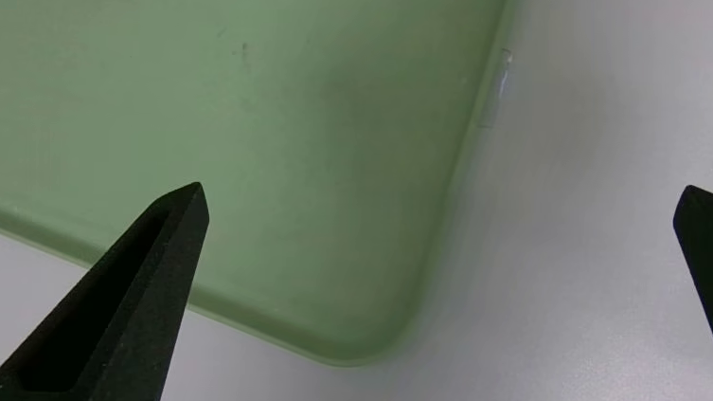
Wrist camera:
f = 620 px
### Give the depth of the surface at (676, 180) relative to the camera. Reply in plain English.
The depth is 8.6 inches.

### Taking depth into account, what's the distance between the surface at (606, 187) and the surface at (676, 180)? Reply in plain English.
Somewhere around 1.0 inches.

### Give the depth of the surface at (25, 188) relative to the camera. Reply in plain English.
Depth: 12.3 inches.

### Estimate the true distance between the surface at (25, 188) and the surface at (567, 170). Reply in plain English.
Estimated: 10.1 inches.

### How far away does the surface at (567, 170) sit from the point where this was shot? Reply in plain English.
Around 9.1 inches.

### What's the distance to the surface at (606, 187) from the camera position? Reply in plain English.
It's 8.9 inches away.

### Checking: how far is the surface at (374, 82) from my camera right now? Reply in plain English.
10.0 inches.

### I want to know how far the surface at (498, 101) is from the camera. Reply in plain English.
Maybe 9.4 inches.

